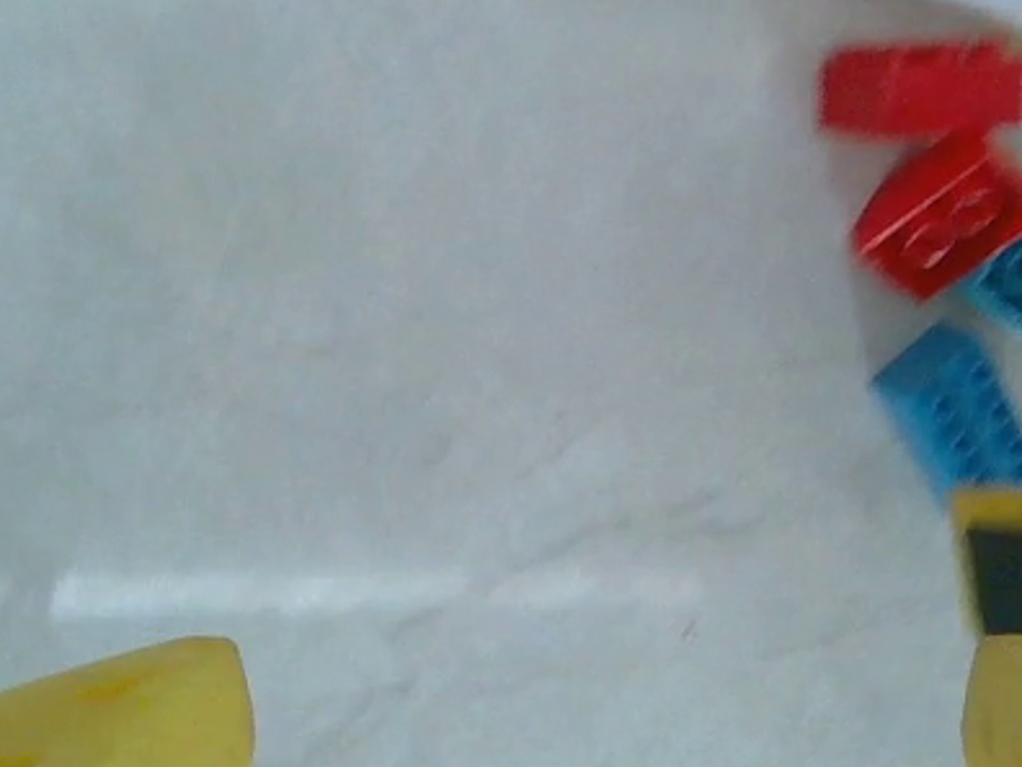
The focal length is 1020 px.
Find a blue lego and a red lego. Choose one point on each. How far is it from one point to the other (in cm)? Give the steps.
Blue lego: at (943, 393), depth ≈ 30.9 cm
Red lego: at (961, 200), depth ≈ 28.9 cm
Offset across the image ≈ 5.7 cm
Depth offset = 30.9 − 28.9 = 2.0 cm
Distance = √(offset across the image² + depth offset²) = √(5.7² + 2.0²) = 6.0 cm
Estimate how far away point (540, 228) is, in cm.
27.2
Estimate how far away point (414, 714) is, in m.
0.29
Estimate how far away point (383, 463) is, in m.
0.27
